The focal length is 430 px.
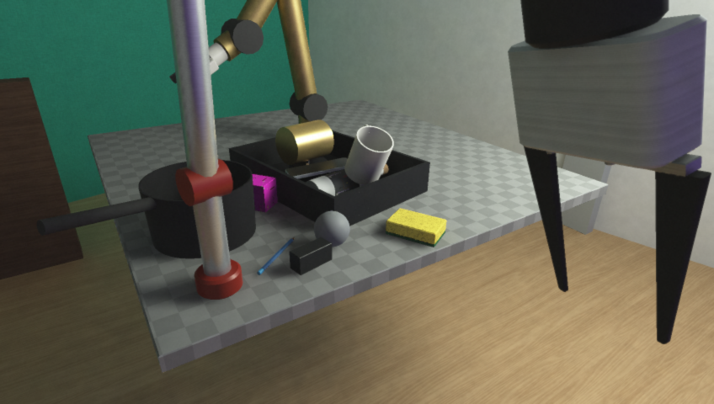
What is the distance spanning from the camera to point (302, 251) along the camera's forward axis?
0.725 m

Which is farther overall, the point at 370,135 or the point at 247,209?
the point at 370,135

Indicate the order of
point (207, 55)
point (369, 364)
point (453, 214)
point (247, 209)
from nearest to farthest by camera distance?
point (207, 55) → point (247, 209) → point (453, 214) → point (369, 364)

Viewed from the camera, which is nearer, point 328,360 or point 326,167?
point 326,167

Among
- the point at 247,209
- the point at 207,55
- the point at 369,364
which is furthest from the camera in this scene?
the point at 369,364

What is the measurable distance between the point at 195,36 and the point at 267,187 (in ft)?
1.466

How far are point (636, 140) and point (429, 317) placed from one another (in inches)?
74.84

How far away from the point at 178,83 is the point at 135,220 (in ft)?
1.535

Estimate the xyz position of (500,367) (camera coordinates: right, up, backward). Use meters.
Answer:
(0.576, -0.663, -1.722)

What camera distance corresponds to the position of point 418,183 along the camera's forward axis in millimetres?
1006

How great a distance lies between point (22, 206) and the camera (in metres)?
2.123

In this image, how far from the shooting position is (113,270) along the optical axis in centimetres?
227.7

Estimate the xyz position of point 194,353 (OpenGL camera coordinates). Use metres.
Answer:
(-0.221, -0.206, -0.586)

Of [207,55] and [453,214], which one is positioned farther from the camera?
[453,214]

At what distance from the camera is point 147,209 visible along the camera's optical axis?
711 millimetres

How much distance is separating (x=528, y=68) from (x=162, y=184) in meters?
0.791

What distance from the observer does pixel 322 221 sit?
774mm

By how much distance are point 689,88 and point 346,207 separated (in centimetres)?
70.1

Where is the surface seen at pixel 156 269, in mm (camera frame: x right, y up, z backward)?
(-342, -115, -731)

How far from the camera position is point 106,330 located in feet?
6.153

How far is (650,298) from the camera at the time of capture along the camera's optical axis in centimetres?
213.5

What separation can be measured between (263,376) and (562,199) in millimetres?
1269

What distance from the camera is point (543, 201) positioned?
0.265 metres
